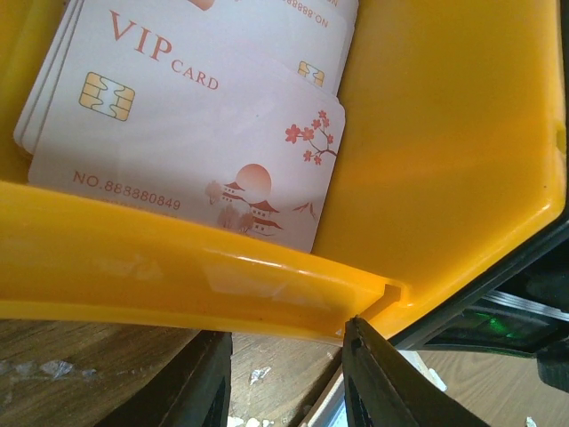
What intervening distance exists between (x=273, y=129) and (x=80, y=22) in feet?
0.188

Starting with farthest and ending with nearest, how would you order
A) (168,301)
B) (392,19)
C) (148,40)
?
(392,19), (148,40), (168,301)

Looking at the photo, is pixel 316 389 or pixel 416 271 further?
pixel 316 389

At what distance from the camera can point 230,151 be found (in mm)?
105

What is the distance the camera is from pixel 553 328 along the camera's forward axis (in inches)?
5.39

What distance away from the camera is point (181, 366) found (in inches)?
2.60

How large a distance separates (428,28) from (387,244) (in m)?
0.067

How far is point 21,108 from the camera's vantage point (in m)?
0.085

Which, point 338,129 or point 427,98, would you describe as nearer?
point 427,98

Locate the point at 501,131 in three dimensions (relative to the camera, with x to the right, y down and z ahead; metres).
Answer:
(0.052, -0.020, 0.082)

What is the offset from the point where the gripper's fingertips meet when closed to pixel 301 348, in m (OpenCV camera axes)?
(0.006, 0.015, 0.034)

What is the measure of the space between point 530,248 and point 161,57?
105 mm

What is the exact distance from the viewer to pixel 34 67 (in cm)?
8.7

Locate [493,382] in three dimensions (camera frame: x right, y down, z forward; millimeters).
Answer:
(127, 100, 208)

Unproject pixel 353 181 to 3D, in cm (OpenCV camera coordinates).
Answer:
(2.3, -1.2, 11.7)

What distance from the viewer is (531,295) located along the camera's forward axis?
119mm

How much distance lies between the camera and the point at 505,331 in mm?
133

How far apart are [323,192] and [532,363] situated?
0.747ft

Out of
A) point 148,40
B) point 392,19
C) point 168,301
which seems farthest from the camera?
point 392,19

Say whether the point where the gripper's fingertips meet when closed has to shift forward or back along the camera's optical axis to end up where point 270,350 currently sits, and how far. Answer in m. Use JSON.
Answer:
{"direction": "forward", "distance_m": 0.026}

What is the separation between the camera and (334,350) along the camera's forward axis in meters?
0.138

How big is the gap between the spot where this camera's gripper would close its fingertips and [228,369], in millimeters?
18

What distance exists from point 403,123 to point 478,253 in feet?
0.149

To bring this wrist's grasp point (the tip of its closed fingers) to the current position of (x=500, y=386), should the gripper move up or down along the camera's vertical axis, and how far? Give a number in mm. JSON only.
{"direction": "down", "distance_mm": 70}

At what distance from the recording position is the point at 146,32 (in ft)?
0.302

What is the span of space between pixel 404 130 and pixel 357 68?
1.45 inches

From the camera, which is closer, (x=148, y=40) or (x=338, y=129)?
(x=148, y=40)
